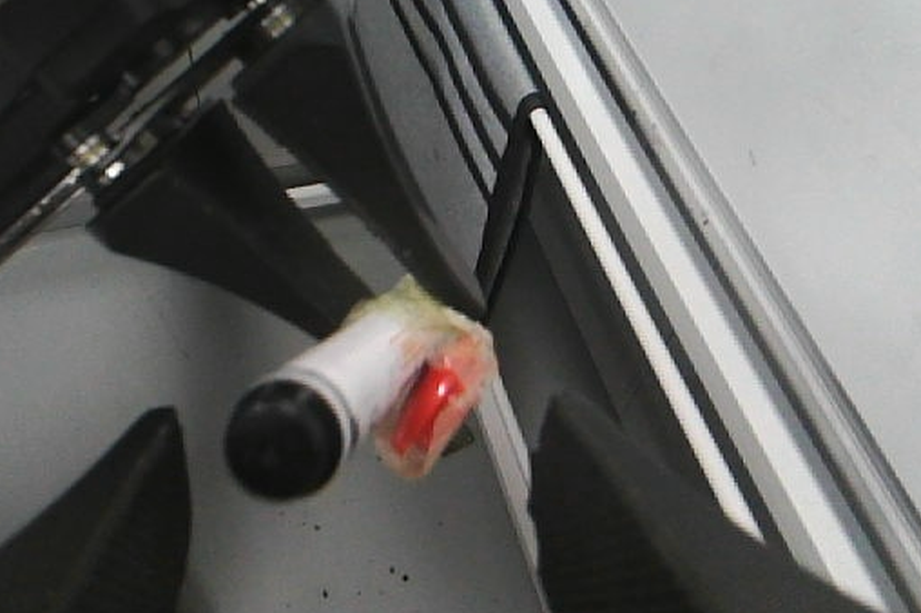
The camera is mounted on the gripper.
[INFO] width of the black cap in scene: 0.6 in
